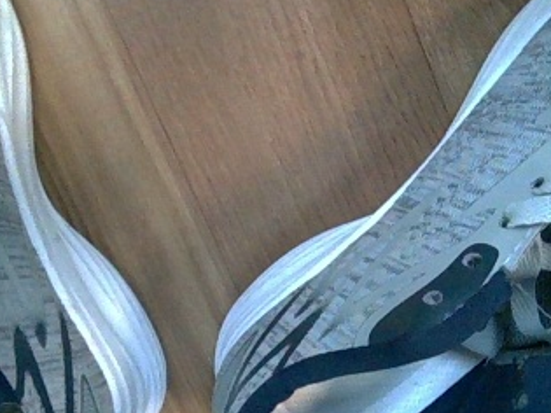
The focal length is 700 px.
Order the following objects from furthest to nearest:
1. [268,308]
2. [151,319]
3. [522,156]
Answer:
[151,319]
[268,308]
[522,156]

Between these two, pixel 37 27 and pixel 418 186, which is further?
pixel 37 27

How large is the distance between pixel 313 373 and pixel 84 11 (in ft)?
0.571

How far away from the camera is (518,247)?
17.2 cm

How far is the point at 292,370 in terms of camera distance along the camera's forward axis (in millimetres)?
196

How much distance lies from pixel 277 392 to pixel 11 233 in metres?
0.114

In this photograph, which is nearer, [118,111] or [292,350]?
[292,350]

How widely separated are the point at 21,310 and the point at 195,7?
0.130 meters

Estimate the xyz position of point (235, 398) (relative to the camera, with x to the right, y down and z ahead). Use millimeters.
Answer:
(-12, 58, 207)

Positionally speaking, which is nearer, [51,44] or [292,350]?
[292,350]

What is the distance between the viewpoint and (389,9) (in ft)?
0.860

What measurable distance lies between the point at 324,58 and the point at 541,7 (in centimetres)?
7.7

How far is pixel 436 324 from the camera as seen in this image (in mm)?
168

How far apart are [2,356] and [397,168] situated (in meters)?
0.159

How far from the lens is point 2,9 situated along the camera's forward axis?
27.4 centimetres

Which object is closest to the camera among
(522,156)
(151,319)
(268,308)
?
(522,156)

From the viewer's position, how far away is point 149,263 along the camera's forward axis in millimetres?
298

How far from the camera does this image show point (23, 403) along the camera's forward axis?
0.731 ft

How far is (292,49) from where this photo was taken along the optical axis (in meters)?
0.270

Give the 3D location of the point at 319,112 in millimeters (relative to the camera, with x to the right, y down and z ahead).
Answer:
(17, -35, 273)

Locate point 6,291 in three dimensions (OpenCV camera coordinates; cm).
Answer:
(-9.2, 2.9, 23.3)

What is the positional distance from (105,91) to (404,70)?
11.8 centimetres

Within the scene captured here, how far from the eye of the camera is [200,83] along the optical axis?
0.279m
